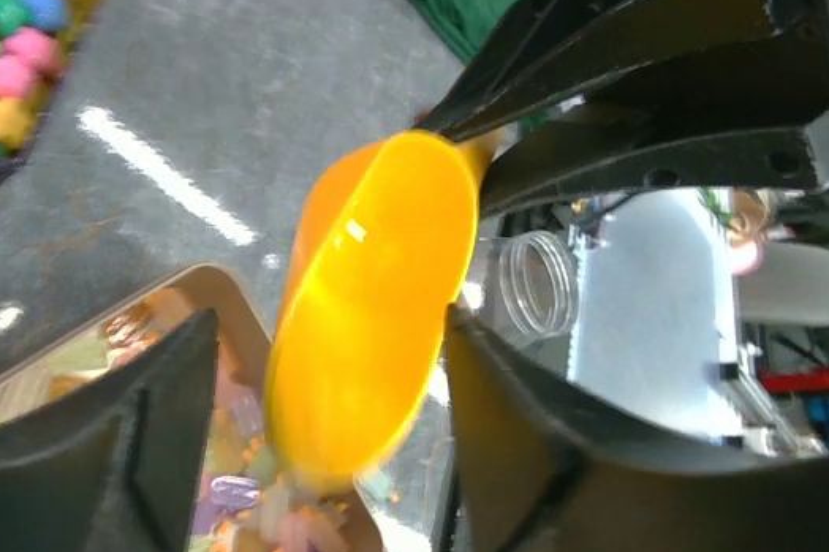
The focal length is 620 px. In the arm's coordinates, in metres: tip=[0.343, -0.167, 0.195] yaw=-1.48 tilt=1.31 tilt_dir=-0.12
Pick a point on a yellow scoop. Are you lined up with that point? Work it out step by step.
Yellow scoop: at (385, 234)
Where the gripper would land if lowered vertically: (305, 330)
Gap right in the image ≈ 0.042 m
Gap up in the image ≈ 0.040 m
Image right, in the arm's axes = (cos(yaw), sin(yaw)) = (cos(-1.48), sin(-1.48)) = (0.091, -0.996)
Image up, in the arm's axes = (-sin(yaw), cos(yaw)) = (0.996, 0.091)
Move = gap right · image right + gap up · image up = 0.042 · (0.091, -0.996) + 0.040 · (0.996, 0.091) = (0.044, -0.038) m
New position = tip + move = (0.343, -0.167) + (0.044, -0.038) = (0.387, -0.205) m
Distance to move = √(0.044² + (-0.038)²) = 0.058 m
Lined up (within 0.02 m)? 0.058 ≥ 0.02, so no
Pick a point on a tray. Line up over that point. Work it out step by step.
Tray: at (203, 287)
Where the gripper would land if lowered vertically: (305, 330)
Gap right in the image ≈ 0.050 m (as if seen from straight overhead; perspective puts the point's pixel left of the landing spot)
Gap up in the image ≈ 0.058 m
Image right, in the arm's axes = (cos(yaw), sin(yaw)) = (cos(-1.48), sin(-1.48)) = (0.091, -0.996)
Image up, in the arm's axes = (-sin(yaw), cos(yaw)) = (0.996, 0.091)
Move = gap right · image right + gap up · image up = 0.050 · (0.091, -0.996) + 0.058 · (0.996, 0.091) = (0.062, -0.045) m
New position = tip + move = (0.343, -0.167) + (0.062, -0.045) = (0.405, -0.212) m
Distance to move = √(0.062² + (-0.045)²) = 0.077 m
Lined up to begin with (within 0.02 m)? 0.077 ≥ 0.02, so no
